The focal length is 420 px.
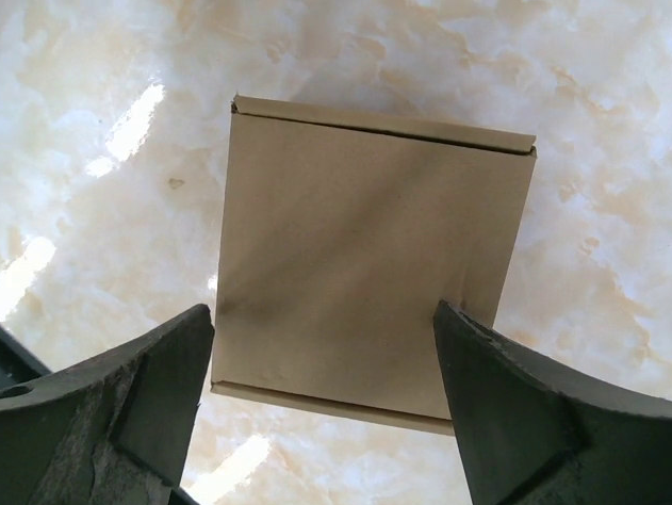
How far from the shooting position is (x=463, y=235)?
0.142 m

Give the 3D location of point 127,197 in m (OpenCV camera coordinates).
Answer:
(-0.107, -0.028, 0.213)

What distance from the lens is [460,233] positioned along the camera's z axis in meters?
0.142

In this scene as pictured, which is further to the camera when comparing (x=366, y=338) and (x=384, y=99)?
(x=384, y=99)

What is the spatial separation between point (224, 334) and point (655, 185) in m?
0.201

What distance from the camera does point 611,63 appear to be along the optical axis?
0.590ft

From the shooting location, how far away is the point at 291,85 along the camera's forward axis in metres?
0.194

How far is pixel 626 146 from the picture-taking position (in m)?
0.187

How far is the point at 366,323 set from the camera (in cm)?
15.2

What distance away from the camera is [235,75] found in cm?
19.5

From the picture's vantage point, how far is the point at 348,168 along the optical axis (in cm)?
14.0

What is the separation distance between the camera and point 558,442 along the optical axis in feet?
0.232

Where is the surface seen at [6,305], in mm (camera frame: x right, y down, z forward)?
(-187, 30, 233)

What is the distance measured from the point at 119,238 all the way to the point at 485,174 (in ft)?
0.600

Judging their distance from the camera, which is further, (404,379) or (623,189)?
(623,189)

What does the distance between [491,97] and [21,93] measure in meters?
0.227

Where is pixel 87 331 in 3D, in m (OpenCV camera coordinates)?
(-0.140, 0.045, 0.233)

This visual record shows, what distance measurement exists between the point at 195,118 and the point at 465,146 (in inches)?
5.17

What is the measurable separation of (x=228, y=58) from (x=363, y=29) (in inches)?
2.50

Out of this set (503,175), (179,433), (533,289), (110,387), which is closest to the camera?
(110,387)

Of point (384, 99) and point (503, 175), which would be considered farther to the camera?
point (384, 99)

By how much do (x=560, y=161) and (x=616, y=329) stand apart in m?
0.089

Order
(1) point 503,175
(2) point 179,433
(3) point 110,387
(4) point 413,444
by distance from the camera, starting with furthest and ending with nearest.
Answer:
(4) point 413,444 → (1) point 503,175 → (2) point 179,433 → (3) point 110,387
